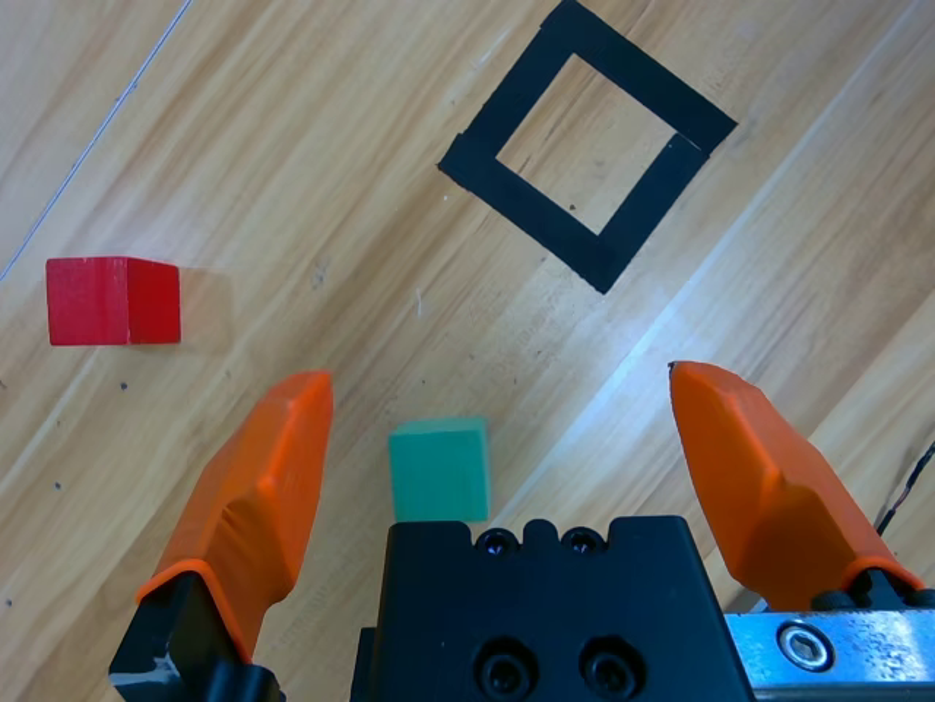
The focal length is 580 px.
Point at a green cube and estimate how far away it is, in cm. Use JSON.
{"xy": [440, 467], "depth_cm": 24.6}
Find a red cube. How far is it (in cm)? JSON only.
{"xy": [108, 300], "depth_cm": 25.7}
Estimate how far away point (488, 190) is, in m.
0.280
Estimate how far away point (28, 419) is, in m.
0.307
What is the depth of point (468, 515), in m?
0.245
